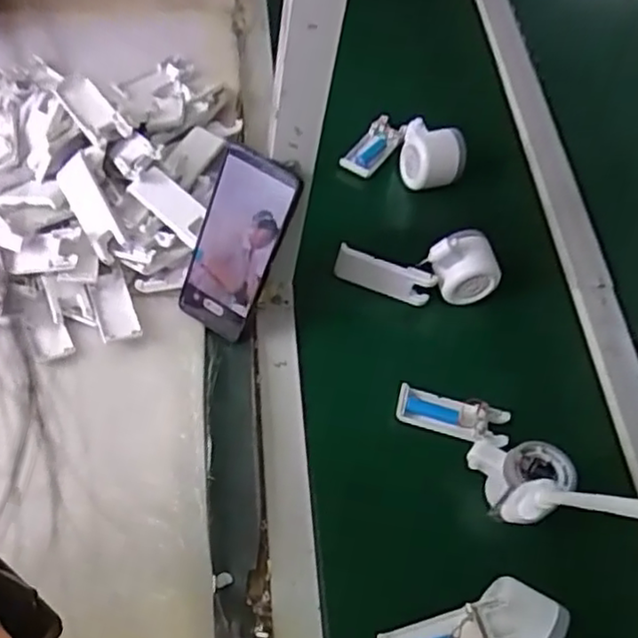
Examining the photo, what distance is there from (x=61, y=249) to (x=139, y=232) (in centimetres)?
7.8

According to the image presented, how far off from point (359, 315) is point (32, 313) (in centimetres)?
34.8

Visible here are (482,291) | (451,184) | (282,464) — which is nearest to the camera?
(282,464)

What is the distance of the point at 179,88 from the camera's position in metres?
0.850

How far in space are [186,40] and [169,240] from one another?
38.0cm

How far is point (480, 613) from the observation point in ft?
1.594

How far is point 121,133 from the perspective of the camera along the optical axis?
695mm

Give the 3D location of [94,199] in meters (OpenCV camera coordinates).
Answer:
(-0.223, -0.111, 0.658)

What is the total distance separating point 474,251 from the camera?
28.52 inches

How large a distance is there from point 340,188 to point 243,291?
0.269m

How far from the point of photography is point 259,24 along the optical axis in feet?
3.430

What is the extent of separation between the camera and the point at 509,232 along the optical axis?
81.9 cm

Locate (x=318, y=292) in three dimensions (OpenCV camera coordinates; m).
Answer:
(-0.008, -0.021, 0.767)

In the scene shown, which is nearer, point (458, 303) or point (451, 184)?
point (458, 303)

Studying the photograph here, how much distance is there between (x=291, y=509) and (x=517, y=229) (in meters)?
0.420

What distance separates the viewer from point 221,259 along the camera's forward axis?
2.073 feet

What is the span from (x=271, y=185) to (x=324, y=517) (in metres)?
0.396

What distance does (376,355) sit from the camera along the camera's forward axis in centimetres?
76.4

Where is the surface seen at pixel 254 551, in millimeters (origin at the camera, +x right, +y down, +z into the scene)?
(-55, 195, 525)

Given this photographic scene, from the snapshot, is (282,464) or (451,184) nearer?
(282,464)

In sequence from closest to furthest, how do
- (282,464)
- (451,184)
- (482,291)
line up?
(282,464), (482,291), (451,184)

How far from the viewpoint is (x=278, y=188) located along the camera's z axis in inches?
23.68
